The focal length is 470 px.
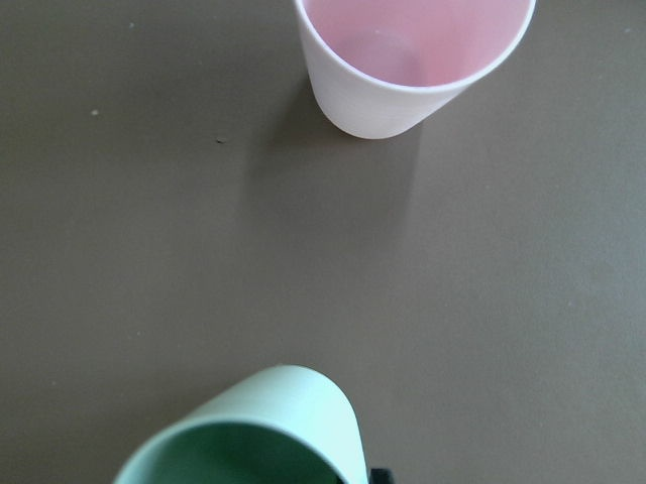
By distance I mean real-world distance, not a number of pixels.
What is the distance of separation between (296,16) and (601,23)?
15.4cm

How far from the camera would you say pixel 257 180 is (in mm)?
217

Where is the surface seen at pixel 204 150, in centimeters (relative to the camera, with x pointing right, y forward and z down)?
(-5.6, 21.6, -4.2)

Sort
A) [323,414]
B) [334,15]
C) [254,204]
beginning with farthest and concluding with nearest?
1. [254,204]
2. [334,15]
3. [323,414]

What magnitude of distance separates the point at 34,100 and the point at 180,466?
173mm

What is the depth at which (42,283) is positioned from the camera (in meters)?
0.206

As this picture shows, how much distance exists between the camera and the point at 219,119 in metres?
0.218

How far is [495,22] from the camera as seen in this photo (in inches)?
6.46

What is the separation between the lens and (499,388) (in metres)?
0.215

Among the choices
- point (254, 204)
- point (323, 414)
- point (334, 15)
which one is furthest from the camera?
point (254, 204)

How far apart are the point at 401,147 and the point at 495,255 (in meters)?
0.068

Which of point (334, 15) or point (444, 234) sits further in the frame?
point (444, 234)

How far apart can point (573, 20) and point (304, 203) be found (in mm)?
165

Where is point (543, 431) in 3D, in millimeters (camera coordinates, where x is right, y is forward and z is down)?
(101, 215, 88)

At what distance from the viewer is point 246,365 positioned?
20.9cm

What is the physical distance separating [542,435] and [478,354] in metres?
0.047

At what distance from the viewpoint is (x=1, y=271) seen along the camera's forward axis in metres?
0.206

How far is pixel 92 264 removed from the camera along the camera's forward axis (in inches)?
8.21

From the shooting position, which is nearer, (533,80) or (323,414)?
(323,414)

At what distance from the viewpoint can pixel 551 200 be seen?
0.225m

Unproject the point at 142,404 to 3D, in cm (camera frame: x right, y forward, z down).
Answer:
(-7.9, 20.4, 7.2)

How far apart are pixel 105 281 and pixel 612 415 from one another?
0.241 m

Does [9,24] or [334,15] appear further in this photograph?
[9,24]
